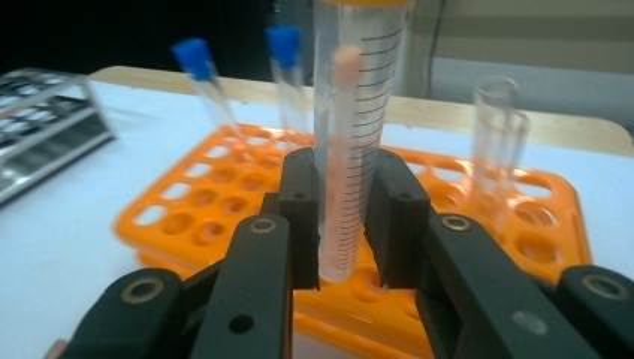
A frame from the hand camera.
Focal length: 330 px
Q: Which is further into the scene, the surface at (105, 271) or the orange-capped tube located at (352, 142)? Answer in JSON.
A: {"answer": "surface at (105, 271)"}
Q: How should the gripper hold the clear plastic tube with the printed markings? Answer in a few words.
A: Gently and upright, without squeezing hard.
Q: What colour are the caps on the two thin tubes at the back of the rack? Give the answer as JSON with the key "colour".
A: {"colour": "blue"}
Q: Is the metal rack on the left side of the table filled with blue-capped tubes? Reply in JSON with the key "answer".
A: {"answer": "no"}
